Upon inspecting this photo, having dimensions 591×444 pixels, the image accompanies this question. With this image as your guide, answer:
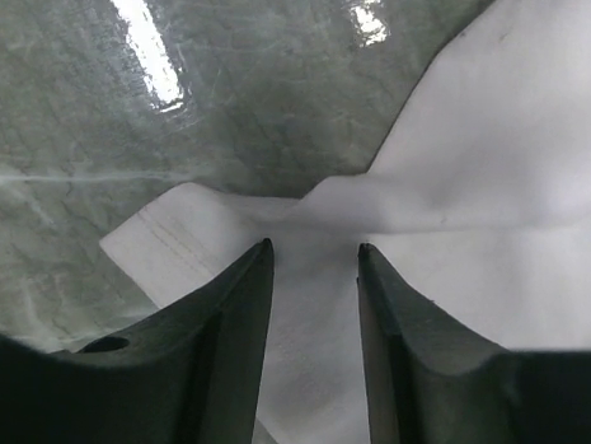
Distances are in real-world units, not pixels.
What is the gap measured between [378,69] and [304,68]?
2.1 cm

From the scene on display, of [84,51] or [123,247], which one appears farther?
[123,247]

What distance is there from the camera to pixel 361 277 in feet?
0.445

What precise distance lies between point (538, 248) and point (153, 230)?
119 millimetres

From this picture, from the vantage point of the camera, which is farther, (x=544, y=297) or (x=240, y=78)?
(x=544, y=297)

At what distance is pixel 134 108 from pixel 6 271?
0.064 meters

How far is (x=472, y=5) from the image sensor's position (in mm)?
129

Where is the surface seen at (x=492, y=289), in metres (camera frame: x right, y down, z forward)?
(0.065, 0.022, 0.160)

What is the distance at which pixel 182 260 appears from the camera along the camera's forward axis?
154 millimetres

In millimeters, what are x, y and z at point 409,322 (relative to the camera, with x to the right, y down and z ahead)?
(20, 17, 86)

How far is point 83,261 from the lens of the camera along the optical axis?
0.505ft

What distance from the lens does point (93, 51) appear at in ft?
0.431

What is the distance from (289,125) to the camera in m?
0.140

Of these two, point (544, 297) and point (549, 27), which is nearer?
point (549, 27)

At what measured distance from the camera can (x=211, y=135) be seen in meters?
0.141

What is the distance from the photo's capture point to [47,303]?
0.159m

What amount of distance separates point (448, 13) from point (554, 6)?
0.099 ft

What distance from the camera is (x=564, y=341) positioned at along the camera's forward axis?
0.165 m

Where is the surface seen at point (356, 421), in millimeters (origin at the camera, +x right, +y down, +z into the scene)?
(22, 71, 180)

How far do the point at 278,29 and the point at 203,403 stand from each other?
0.094 meters

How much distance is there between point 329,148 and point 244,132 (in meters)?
0.025
